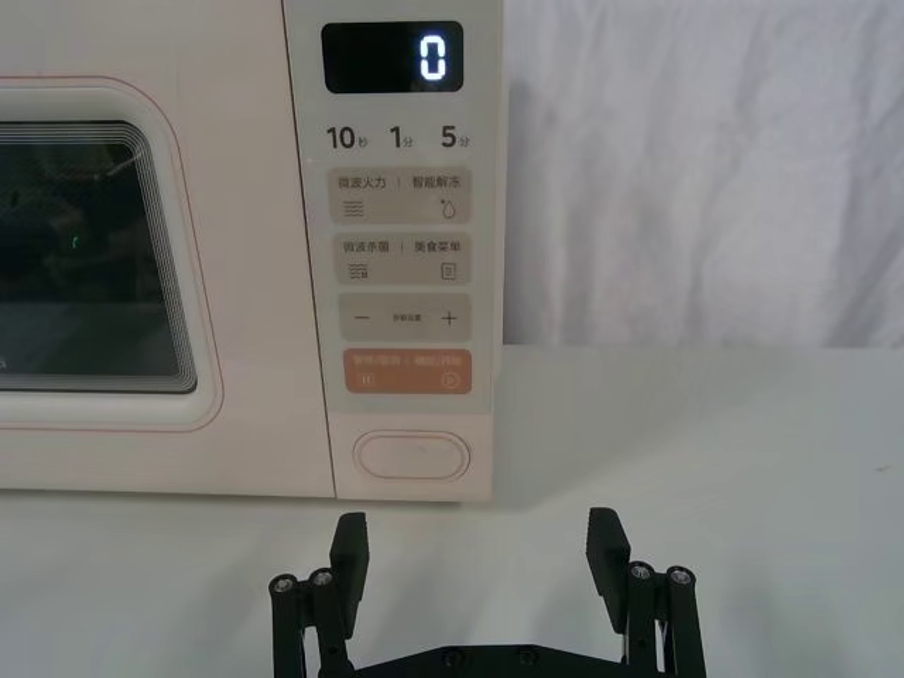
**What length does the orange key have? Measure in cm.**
5.8 cm

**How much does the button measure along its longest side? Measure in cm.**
5.8 cm

